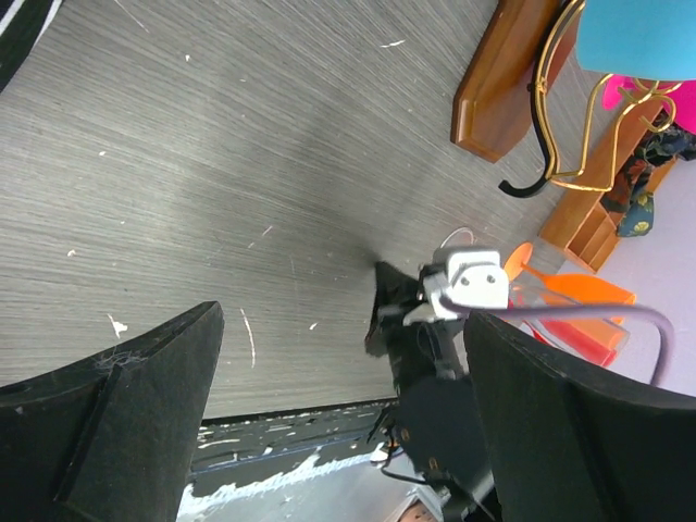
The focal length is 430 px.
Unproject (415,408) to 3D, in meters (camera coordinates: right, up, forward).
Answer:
(0.040, -0.087, 0.253)

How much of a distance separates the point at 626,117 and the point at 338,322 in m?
0.540

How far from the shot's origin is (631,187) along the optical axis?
0.618 metres

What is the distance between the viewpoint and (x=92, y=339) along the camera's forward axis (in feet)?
0.966

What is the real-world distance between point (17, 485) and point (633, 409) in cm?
9.1

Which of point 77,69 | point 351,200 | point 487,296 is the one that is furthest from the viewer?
point 351,200

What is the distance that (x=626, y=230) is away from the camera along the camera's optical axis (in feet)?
2.532

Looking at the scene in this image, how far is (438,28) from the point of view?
1.135ft

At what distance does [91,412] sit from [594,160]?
2.429 feet

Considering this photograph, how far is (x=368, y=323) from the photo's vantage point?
1.651 feet

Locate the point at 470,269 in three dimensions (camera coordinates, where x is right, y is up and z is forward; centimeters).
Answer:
(8.0, -0.4, 27.9)

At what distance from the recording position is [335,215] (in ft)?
1.250

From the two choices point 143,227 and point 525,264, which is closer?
point 143,227

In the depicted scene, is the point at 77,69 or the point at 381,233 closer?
the point at 77,69

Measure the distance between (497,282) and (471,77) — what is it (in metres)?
0.208

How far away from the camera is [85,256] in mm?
263

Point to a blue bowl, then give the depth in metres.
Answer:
(642,34), 0.249 metres

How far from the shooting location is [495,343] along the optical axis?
119 millimetres
